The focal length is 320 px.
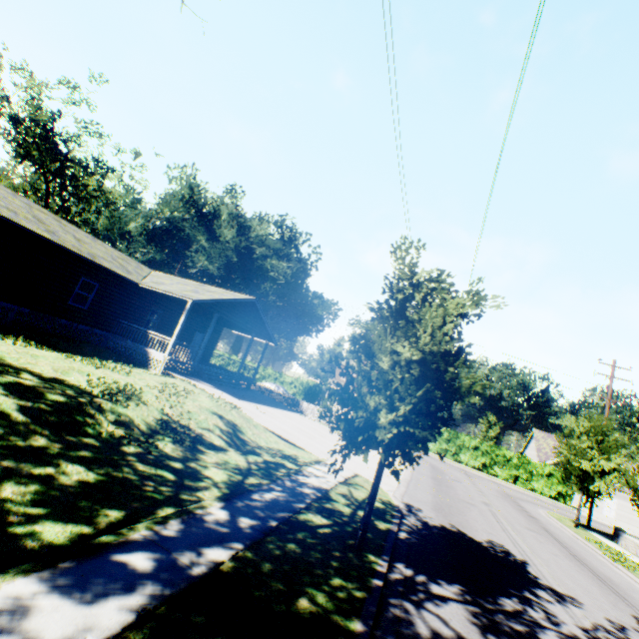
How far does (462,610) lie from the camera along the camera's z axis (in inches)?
228

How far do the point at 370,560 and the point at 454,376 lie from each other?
3908 mm

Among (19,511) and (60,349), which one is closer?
(19,511)

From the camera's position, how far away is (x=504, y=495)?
77.2 ft

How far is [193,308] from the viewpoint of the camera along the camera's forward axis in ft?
73.8

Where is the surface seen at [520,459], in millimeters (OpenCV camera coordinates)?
(22196, 15477, 35250)

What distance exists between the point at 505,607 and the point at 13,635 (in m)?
8.05

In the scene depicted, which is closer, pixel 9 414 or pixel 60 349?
pixel 9 414

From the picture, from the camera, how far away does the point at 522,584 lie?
26.2 ft

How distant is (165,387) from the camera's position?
12609mm

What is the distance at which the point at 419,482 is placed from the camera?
16578 mm

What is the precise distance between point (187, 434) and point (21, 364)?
190 inches

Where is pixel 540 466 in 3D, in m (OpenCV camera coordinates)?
(24.01, 15.99, 34.69)

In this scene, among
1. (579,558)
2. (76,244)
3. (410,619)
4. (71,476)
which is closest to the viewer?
(410,619)

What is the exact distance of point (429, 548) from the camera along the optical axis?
8.19 meters

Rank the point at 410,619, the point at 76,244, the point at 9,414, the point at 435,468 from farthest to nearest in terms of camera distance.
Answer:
the point at 435,468 → the point at 76,244 → the point at 9,414 → the point at 410,619

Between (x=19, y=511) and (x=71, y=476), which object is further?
(x=71, y=476)

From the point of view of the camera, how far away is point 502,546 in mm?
10539

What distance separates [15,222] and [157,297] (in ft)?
30.3

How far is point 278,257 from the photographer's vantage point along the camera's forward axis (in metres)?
68.2

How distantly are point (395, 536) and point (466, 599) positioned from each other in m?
2.15

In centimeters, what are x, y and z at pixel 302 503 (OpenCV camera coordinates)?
(-43, 451, 782)

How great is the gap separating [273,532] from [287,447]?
795 centimetres
